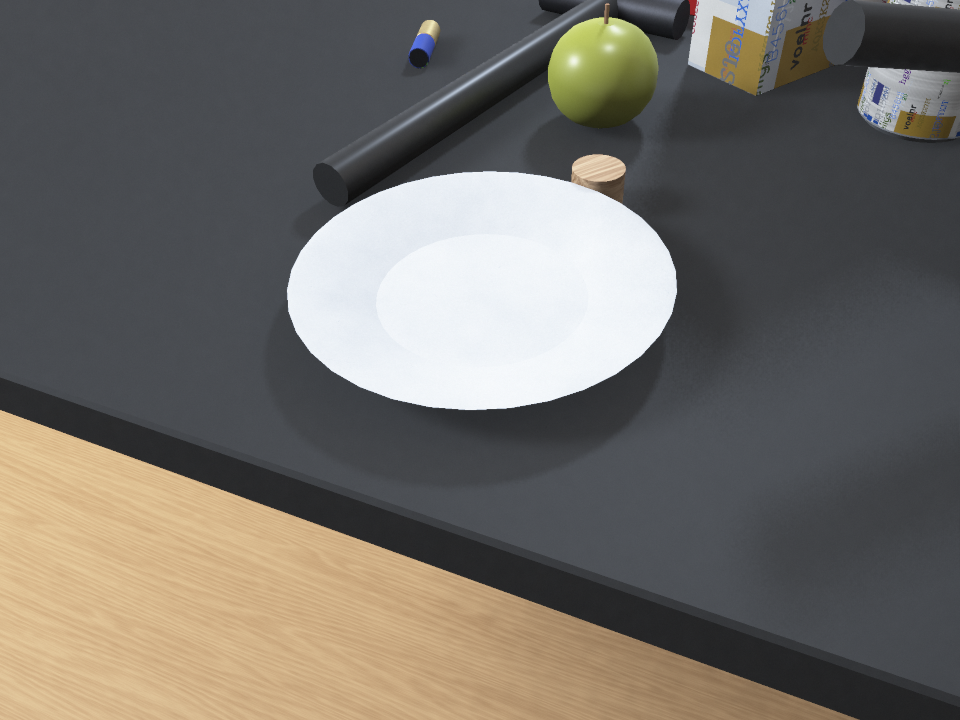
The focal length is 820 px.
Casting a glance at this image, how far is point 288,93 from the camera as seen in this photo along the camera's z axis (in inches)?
21.21

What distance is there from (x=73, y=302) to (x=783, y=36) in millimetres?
423

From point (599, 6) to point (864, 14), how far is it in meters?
0.314

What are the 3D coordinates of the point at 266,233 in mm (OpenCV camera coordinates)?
(-109, -65, 420)

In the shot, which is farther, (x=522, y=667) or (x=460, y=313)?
(x=522, y=667)

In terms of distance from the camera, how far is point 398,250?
39.4 centimetres

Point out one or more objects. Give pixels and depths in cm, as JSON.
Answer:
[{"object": "hammer", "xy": [478, 94], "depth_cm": 48.5}]

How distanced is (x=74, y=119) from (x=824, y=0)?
0.471 meters

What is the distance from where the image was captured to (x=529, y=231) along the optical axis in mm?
402

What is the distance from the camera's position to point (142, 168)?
0.473m

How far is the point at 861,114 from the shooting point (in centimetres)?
48.1

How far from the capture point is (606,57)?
0.446m

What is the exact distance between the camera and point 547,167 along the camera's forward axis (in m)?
0.458

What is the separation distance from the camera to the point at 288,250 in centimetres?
40.8

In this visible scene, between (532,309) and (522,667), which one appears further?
(522,667)

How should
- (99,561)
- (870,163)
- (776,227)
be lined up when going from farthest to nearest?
(99,561) → (870,163) → (776,227)

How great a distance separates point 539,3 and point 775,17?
0.200 m

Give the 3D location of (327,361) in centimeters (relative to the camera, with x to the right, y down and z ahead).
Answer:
(-6.0, 0.1, 32.1)
